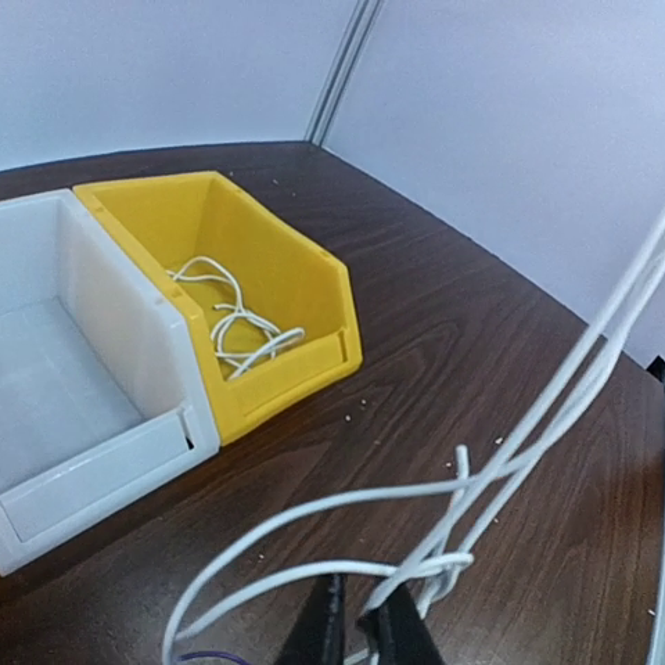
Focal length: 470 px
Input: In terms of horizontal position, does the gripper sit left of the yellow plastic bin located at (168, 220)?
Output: No.
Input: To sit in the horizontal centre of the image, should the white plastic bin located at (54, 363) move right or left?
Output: Right.
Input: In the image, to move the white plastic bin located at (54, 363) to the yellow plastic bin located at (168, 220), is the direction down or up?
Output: Up.
